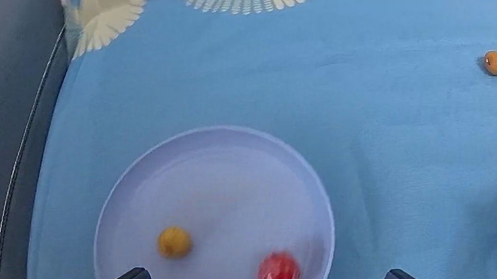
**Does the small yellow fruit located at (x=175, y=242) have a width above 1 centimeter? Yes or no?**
yes

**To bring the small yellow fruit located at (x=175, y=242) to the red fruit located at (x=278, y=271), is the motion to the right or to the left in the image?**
right

